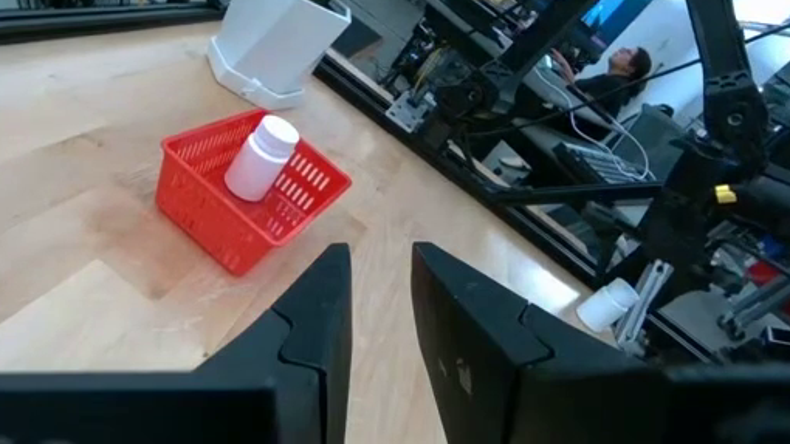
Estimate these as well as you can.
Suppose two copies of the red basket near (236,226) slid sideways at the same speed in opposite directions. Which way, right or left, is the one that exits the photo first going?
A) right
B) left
B
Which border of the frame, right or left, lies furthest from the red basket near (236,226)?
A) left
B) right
B
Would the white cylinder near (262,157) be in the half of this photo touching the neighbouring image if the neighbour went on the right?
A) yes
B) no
B
